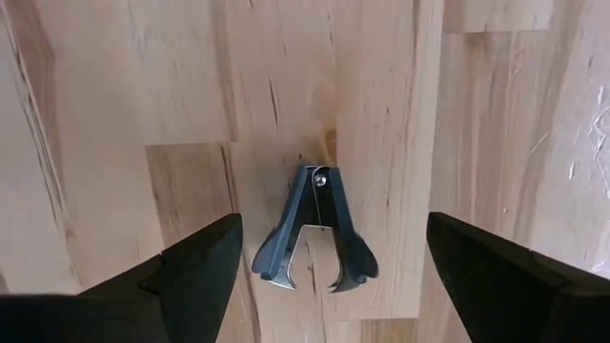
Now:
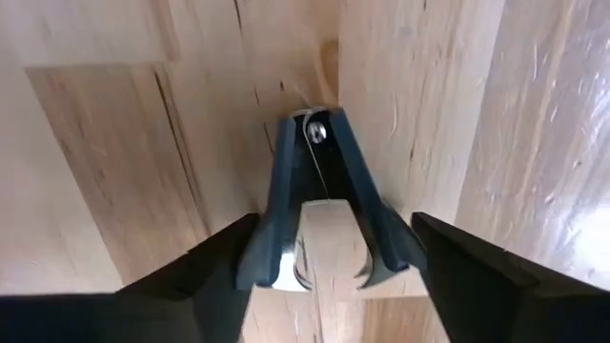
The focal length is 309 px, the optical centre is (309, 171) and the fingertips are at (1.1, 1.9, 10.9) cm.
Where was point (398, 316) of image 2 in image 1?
[389, 336]
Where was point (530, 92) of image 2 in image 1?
[463, 162]
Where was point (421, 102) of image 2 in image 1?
[391, 167]
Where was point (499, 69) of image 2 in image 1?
[440, 146]
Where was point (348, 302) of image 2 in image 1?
[348, 322]
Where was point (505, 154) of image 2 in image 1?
[454, 203]
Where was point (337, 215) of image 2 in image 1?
[327, 243]
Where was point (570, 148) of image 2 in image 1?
[498, 199]
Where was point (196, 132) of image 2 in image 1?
[243, 185]
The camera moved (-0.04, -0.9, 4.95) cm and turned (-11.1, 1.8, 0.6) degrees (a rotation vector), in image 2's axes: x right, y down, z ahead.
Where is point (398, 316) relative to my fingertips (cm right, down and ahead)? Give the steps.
In image 1: (389, 336)
Lens distortion: small
With the camera's turn undone = (389, 336) rotated by (11.1, -1.8, -0.6) degrees = (374, 264)
Parallax in y = 264 - 316 = -52 px
Pixels from centre = 264 - 171 = 93 px
Depth = (focal length * move down - pixels from centre * move ahead) / parallax = (309 * (-0.9) - 93 * 4.95) / (-52) = (-278.1 - 460.35) / (-52) = -738.45 / (-52) = 14.2 cm
Right of the camera ~ 4.2 cm
Down from the camera ~ 6.8 cm
Offset = (right, down, depth) - fingertips = (4.2, 6.8, 14.2) - (1.1, 1.9, 10.9) = (3.1, 4.9, 3.3) cm
Between the fingers? no
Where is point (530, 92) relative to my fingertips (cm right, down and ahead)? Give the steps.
In image 1: (463, 162)
Lens distortion: small
With the camera's turn undone = (463, 162) rotated by (11.1, -1.8, -0.6) degrees = (454, 100)
Parallax in x = 454 - 530 = -76 px
Pixels from centre = 454 - 309 = 145 px
Depth = (focal length * move right - pixels from centre * move ahead) / parallax = (309 * (-0.04) - 145 * 4.95) / (-76) = (-12.36 - 717.75) / (-76) = -730.11 / (-76) = 9.6 cm
Right of the camera = (x - centre x) * depth / focal length = (530 - 309) * 9.6 / 309 = 6.9 cm
Down from the camera = (y - centre y) * depth / focal length = (92 - 171) * 9.6 / 309 = -2.5 cm
Offset = (right, down, depth) - fingertips = (6.9, -2.5, 9.6) - (1.1, 1.9, 10.9) = (5.8, -4.4, -1.3) cm
Between the fingers? no
